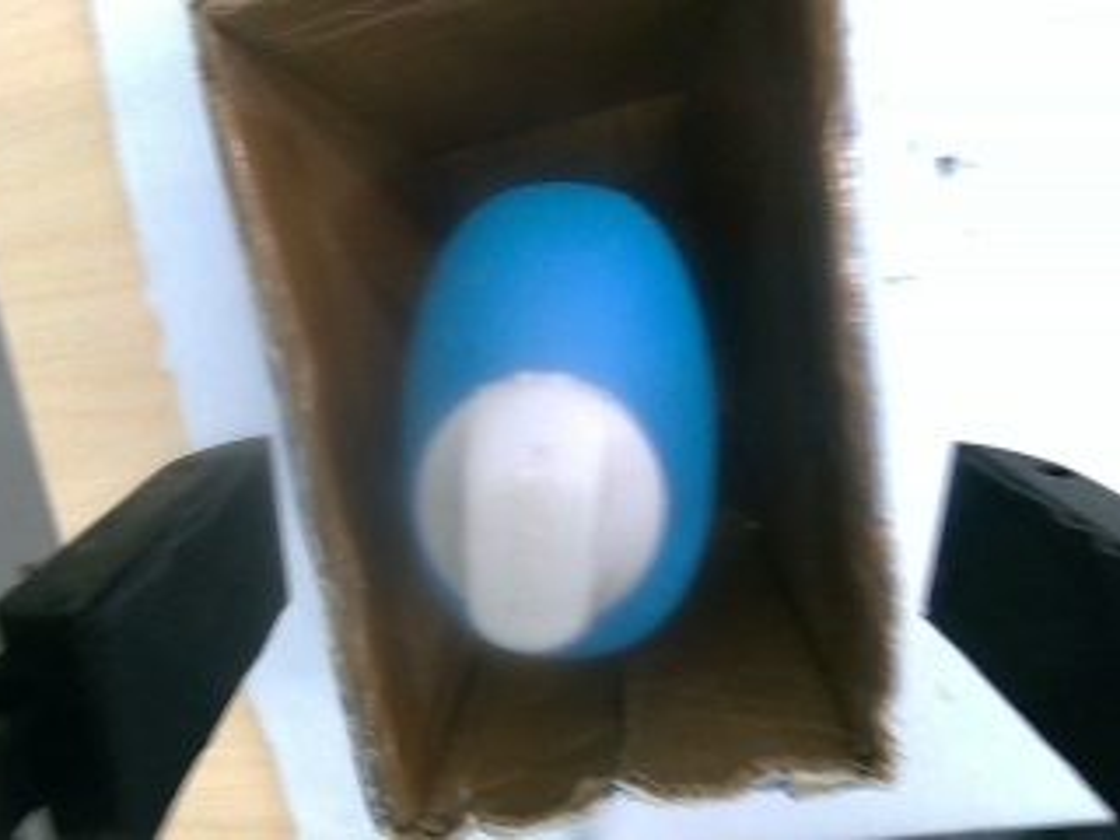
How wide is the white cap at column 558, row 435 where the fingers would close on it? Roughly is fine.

I'd estimate 3 centimeters.

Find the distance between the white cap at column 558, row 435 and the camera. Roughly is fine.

9 centimeters, roughly.

